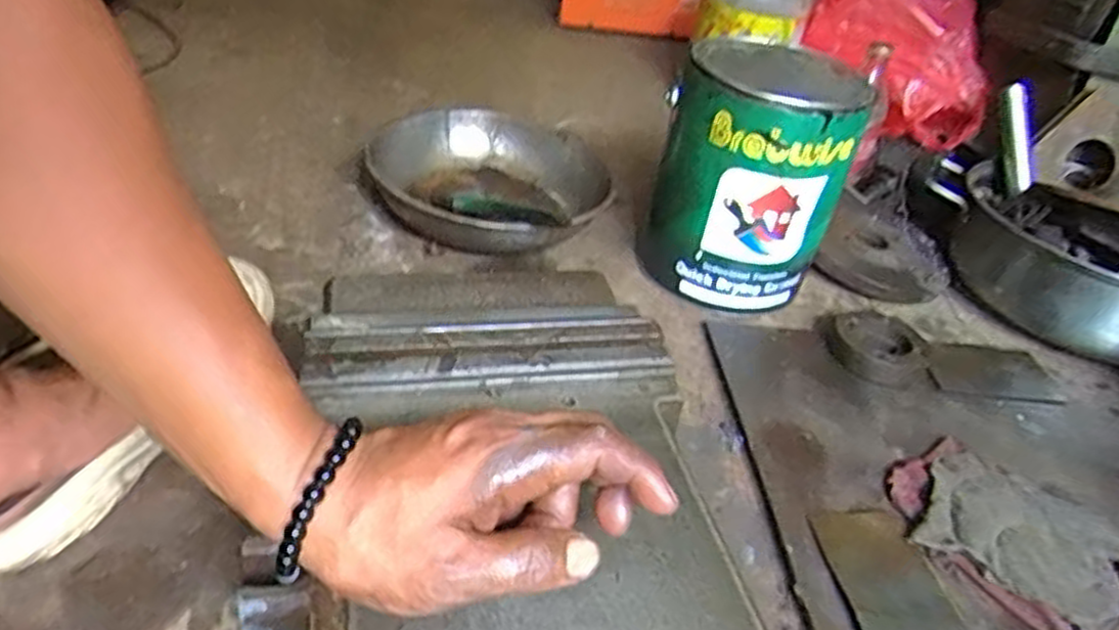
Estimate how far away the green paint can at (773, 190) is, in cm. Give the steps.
Edges: (793, 45), (689, 300)
True span ≈ 25.0 cm
Span in pixels = √((793 - 689)² + (300 - 45)²) = 275 px
Focal length ≈ 790 px
Depth = focal length × true span / span in pixels = 790 × 25.0 / 275 = 71.8 cm
